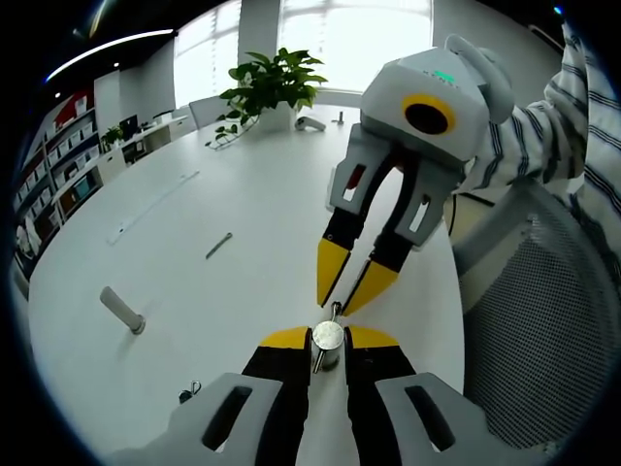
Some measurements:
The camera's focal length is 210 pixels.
Give the depth of the surface at column 200, row 112 relative to the camera. I need it in inches. 36.7
Give the 3D distance separating the metal pin at column 327, row 338 and the surface at column 200, row 112. I need it in inches. 55.4
Estimate how far the surface at column 207, row 316 lies from the surface at column 345, row 171 in the physical scene. I need it in inches. 7.5
